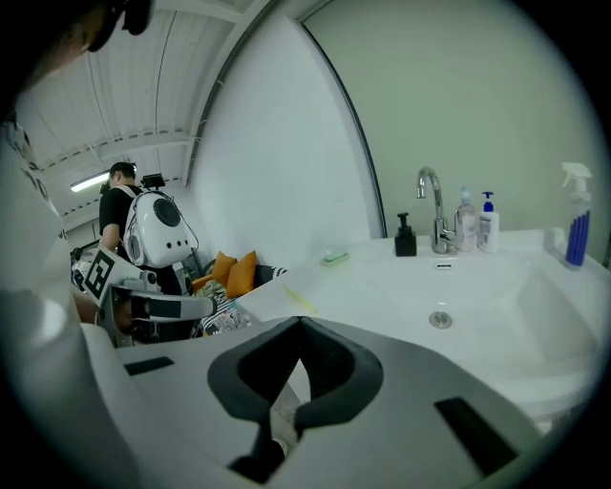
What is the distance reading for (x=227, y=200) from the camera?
140.4cm

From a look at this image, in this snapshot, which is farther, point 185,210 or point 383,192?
point 185,210

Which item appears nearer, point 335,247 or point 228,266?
point 335,247

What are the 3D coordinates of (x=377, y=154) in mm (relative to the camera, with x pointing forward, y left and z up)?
(576, -366, 447)

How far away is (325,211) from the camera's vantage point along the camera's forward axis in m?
0.686

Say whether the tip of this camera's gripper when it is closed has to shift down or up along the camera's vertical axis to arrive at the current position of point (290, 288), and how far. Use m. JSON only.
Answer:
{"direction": "down", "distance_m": 0.074}

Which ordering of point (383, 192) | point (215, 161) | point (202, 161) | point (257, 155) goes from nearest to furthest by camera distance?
point (383, 192) → point (257, 155) → point (215, 161) → point (202, 161)

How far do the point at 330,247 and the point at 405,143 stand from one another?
0.604 meters

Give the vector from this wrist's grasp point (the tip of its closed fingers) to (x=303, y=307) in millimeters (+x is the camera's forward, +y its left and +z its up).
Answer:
(216, -11, -88)

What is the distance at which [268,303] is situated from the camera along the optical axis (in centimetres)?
36.1

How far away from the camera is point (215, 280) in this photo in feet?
5.634

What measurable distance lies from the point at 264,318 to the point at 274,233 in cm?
76.8

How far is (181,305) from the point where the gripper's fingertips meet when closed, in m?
0.133

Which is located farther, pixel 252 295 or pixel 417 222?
pixel 417 222

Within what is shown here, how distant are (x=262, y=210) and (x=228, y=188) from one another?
0.623 meters

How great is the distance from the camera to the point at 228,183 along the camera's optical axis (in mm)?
1293

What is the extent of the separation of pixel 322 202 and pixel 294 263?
17.97 inches

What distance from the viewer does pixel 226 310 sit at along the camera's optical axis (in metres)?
1.126

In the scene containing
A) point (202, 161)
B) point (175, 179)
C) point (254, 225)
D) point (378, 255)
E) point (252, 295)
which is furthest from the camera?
point (175, 179)

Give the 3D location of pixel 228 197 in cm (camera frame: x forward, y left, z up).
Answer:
(136.6, 76.0, 52.0)

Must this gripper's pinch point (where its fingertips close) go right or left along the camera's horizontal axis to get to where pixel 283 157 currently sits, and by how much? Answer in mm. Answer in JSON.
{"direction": "left", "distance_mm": 99}

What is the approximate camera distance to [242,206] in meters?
1.222

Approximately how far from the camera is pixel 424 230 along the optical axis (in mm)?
549

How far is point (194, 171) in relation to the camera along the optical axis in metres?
2.166

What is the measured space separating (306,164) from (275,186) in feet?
0.922

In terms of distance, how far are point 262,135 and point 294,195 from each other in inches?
19.81

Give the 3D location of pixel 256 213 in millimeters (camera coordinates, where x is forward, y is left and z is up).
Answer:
(1092, 357, 265)
